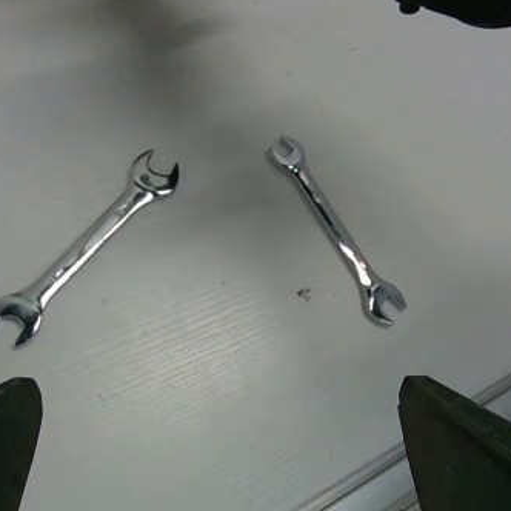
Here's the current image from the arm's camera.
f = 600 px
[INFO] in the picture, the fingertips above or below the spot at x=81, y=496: Above.
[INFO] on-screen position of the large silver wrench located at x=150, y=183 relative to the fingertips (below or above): Above.
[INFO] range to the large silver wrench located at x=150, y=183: 387 mm.
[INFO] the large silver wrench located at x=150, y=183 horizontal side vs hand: Left.
